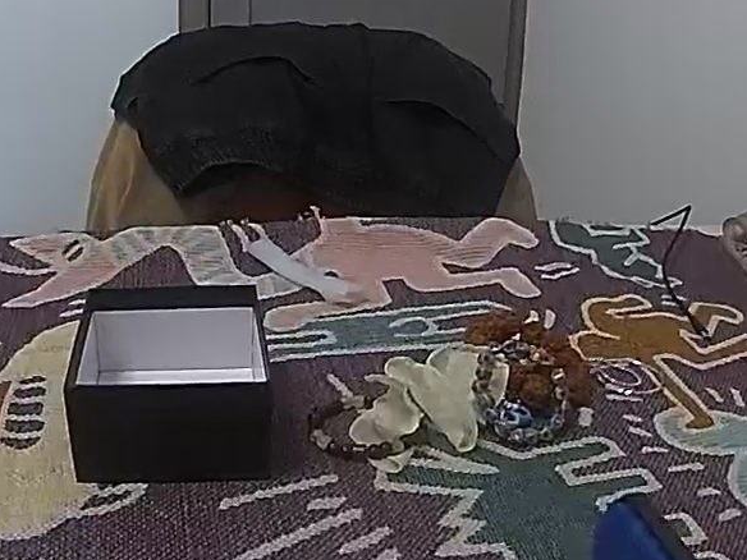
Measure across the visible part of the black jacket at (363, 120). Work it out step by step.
Physical size ≈ 46.9 cm
Edge pixels: (116, 115), (509, 123)
Apparent size = √((509 - 116)² + (123 - 115)²) = 393 px
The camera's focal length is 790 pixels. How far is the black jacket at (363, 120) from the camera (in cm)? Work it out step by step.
Distance = focal length · physical size / apparent size = 790 · 46.9 / 393 = 94.3 cm
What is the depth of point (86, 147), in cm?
189.2
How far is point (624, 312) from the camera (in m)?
0.598
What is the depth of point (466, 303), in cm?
61.0
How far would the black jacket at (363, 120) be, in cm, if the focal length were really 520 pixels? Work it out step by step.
Distance = focal length · physical size / apparent size = 520 · 46.9 / 393 = 62.1 cm
